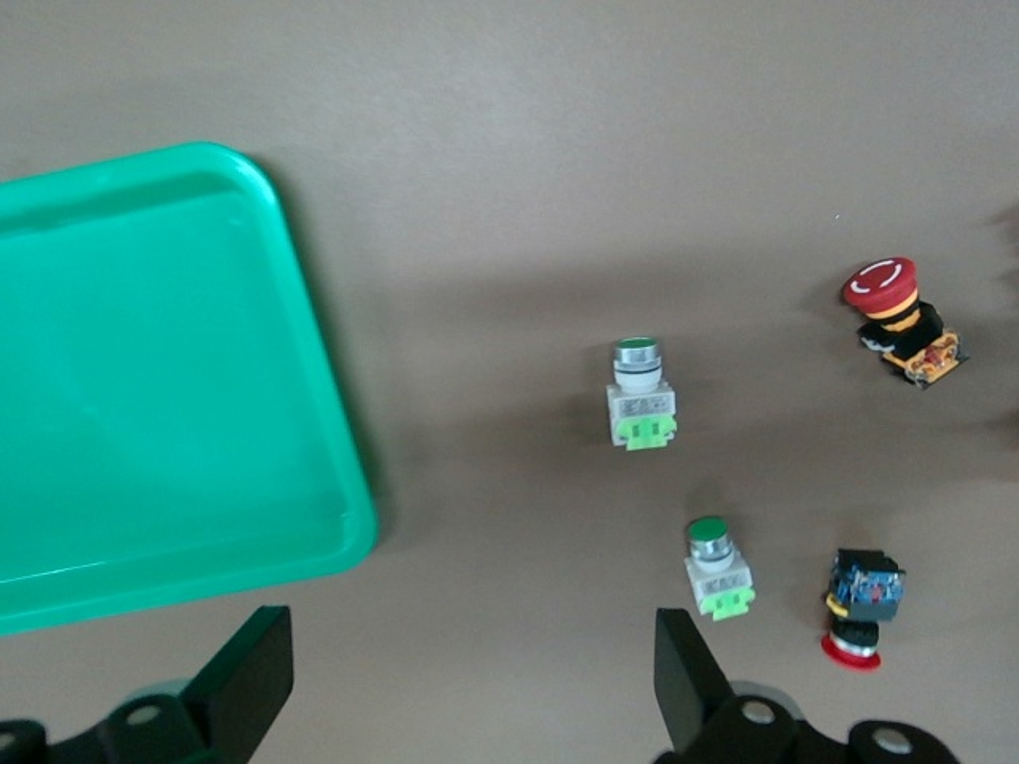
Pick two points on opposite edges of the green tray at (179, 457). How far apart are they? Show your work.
Real size ≈ 26.8 cm
Opposite edges: (109, 160), (192, 598)
Size in the image = √((192 - 109)² + (598 - 160)²) = 446 px
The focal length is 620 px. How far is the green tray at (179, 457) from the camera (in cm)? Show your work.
Distance from the camera = focal length · real size / size in the image = 620 · 26.8 / 446 = 37.3 cm
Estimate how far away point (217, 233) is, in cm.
35.7
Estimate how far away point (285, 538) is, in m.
0.409
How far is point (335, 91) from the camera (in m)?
0.336
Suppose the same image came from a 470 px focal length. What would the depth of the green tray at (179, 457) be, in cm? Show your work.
Distance from the camera = focal length · real size / size in the image = 470 · 26.8 / 446 = 28.2 cm
